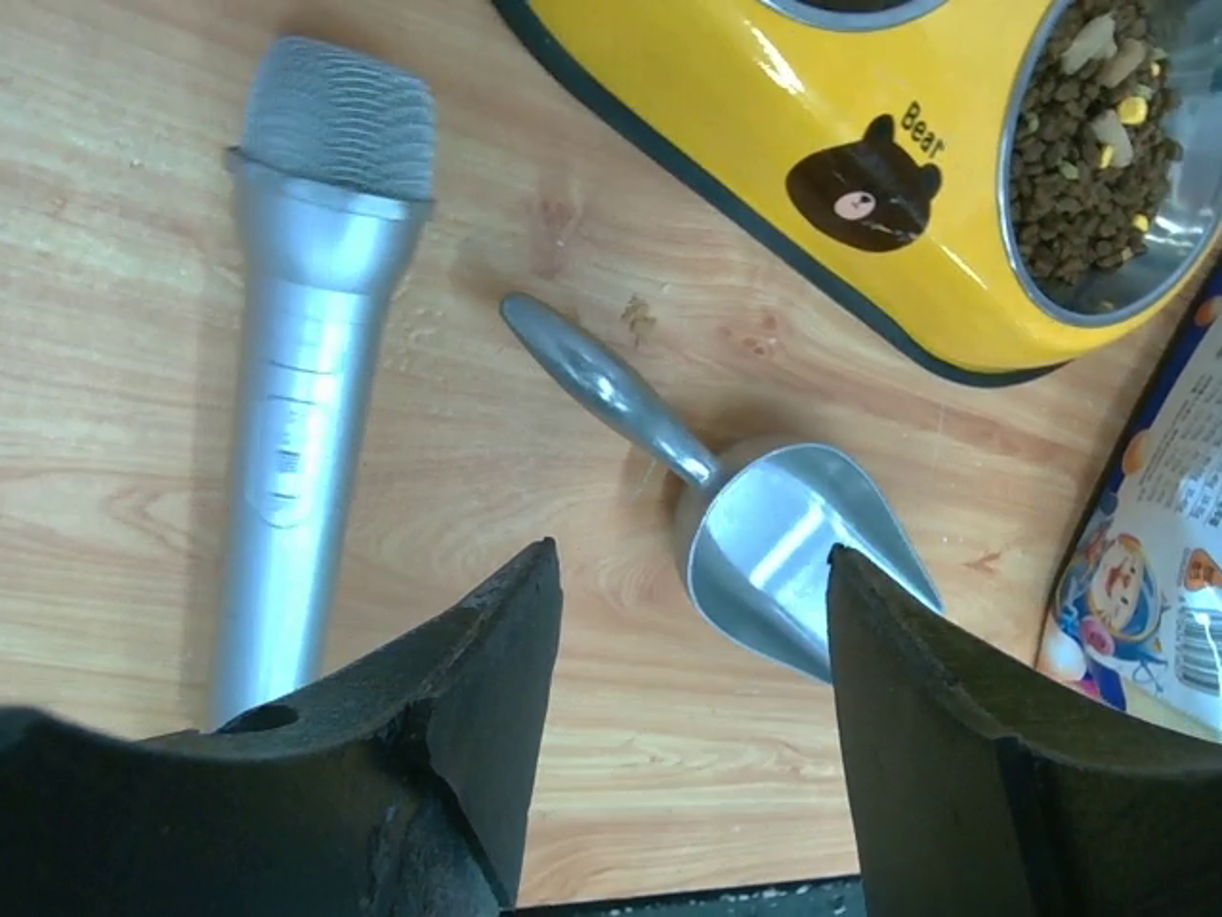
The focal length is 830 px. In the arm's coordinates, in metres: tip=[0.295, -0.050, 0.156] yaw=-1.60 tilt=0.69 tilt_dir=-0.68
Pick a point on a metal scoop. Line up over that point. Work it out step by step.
Metal scoop: at (779, 497)
Going straight down, the gripper lands at: (496, 372)
Offset right in the picture ≈ 0.105 m
Offset up in the picture ≈ -0.059 m
Picture right, in the arm's axes = (cos(yaw), sin(yaw)) = (cos(-1.60), sin(-1.60)) = (-0.029, -1.000)
Picture up, in the arm's axes = (-sin(yaw), cos(yaw)) = (1.000, -0.029)
Move = offset right * picture right + offset up * picture up = 0.105 * (-0.029, -1.000) + (-0.059) * (1.000, -0.029) = (-0.062, -0.103) m
Goal = tip + move = (0.295, -0.050) + (-0.062, -0.103) = (0.233, -0.153) m
Distance to move = sqrt((-0.062)^2 + (-0.103)^2) = 0.120 m
Lined up before moving (within 0.02 m)? 0.120 >= 0.02, so no
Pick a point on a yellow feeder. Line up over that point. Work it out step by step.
Yellow feeder: at (825, 109)
Going straight down, the gripper lands at: (496, 372)
Offset right in the picture ≈ 0.091 m
Offset up in the picture ≈ 0.082 m
Picture right, in the arm's axes = (cos(yaw), sin(yaw)) = (cos(-1.60), sin(-1.60)) = (-0.029, -1.000)
Picture up, in the arm's axes = (-sin(yaw), cos(yaw)) = (1.000, -0.029)
Move = offset right * picture right + offset up * picture up = 0.091 * (-0.029, -1.000) + 0.082 * (1.000, -0.029) = (0.079, -0.093) m
Goal = tip + move = (0.295, -0.050) + (0.079, -0.093) = (0.374, -0.143) m
Distance to move = sqrt(0.079^2 + (-0.093)^2) = 0.122 m
Lined up before moving (within 0.02 m)? 0.122 >= 0.02, so no
